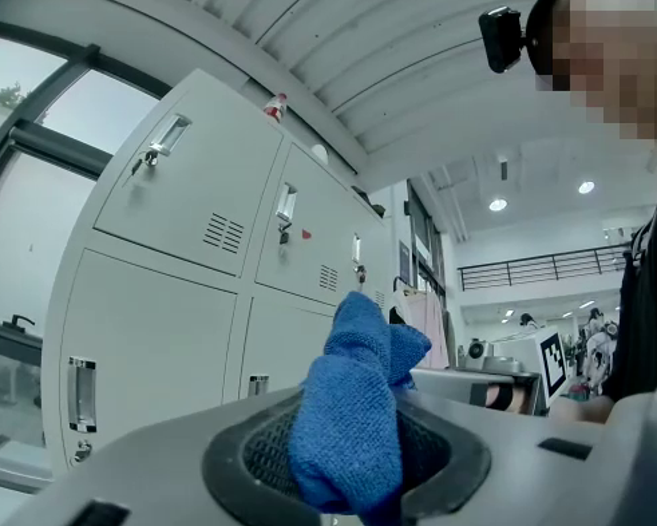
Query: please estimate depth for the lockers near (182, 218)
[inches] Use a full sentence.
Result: From the viewpoint of this photo, the lockers near (182, 218) are 12.2 inches away.
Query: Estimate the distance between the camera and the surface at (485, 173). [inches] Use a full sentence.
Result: In this image, the depth of the surface at (485, 173) is roughly 141.0 inches.
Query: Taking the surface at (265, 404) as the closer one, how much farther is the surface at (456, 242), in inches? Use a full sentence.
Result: Taking the surface at (265, 404) as the reference, the surface at (456, 242) is farther away by 221.2 inches.
